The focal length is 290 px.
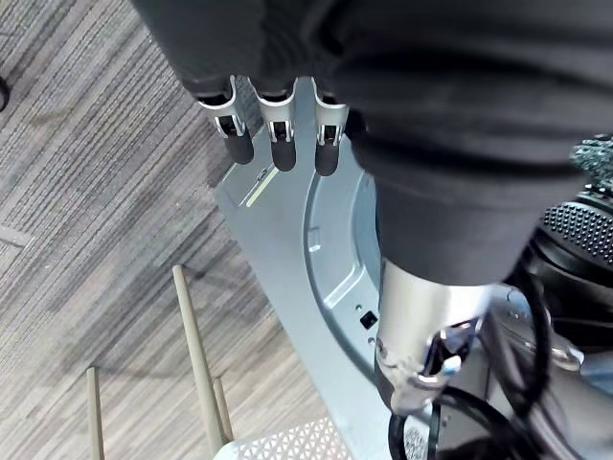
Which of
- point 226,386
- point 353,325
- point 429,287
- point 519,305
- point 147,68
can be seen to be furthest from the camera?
point 226,386

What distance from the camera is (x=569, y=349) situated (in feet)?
0.653

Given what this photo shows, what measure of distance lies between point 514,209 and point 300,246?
308 mm

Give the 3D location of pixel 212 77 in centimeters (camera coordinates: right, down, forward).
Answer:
(-2.3, -3.7, 6.6)

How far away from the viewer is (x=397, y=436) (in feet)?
0.688

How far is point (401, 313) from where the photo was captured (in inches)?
3.83

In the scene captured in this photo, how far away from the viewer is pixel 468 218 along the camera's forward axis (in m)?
0.063

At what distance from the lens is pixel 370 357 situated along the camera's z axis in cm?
26.5

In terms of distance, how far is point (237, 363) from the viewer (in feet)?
3.239

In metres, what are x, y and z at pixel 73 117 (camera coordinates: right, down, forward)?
(-0.352, -0.177, 0.422)

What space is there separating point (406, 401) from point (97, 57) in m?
0.539

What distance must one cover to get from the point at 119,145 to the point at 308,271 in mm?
381

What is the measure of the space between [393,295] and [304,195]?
308 millimetres

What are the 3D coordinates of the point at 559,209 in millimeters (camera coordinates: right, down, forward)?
(521, -61, 606)

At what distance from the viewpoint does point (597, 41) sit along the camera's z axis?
0.135 feet

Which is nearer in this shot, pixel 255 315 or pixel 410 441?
pixel 410 441

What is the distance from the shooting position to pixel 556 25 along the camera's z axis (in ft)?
0.131

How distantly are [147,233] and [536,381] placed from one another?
2.031 ft

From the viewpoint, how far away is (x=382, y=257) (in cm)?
9.4

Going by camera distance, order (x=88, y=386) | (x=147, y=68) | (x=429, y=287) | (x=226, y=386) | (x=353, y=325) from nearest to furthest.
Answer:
(x=429, y=287), (x=353, y=325), (x=147, y=68), (x=88, y=386), (x=226, y=386)

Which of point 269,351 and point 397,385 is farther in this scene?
point 269,351

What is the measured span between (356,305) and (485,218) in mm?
238

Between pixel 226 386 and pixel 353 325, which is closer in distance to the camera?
pixel 353 325
